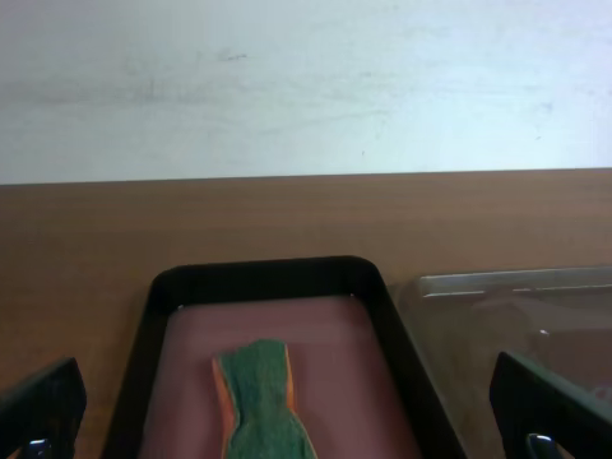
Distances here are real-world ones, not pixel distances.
**Measure the spot at 73,64 to the spot at 553,421, straight line.**
639 millimeters.

**Verify: the spot at 152,42 has smaller depth from the camera than the spot at 358,384.**
Nope.

**Depth estimate for the spot at 73,64, please.**
540 millimeters.

**Estimate the distance that separates the spot at 358,384 and the spot at 260,273.**
125 millimeters.

**the spot at 160,153 further than 400 millimeters from cam**
Yep.

**Tell me the distance from the camera to the spot at 260,273.**
362 millimeters.

**Does the gap between the lens and the spot at 553,421 exceed 110 millimeters?**
Nope.

**Camera distance of the spot at 349,278?**
374 millimeters.

